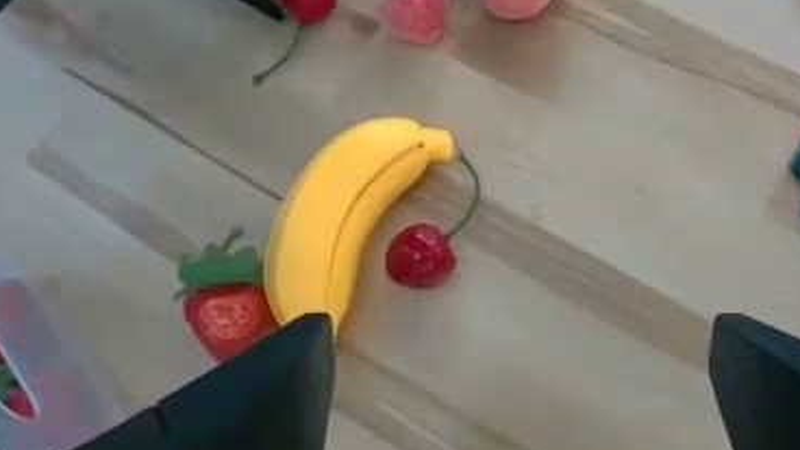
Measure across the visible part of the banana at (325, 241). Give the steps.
Real size ≈ 8.7 cm
Opposite edges: (276, 317), (407, 119)
Size in the image = √((407 - 276)² + (317 - 119)²) = 237 px
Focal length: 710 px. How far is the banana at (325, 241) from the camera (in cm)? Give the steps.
Depth = focal length · real size / size in the image = 710 · 8.7 / 237 = 26.1 cm
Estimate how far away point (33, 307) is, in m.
0.291
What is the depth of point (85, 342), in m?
0.291
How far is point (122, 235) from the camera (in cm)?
29.9
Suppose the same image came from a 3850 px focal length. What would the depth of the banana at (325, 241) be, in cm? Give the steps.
Depth = focal length · real size / size in the image = 3850 · 8.7 / 237 = 141.3 cm
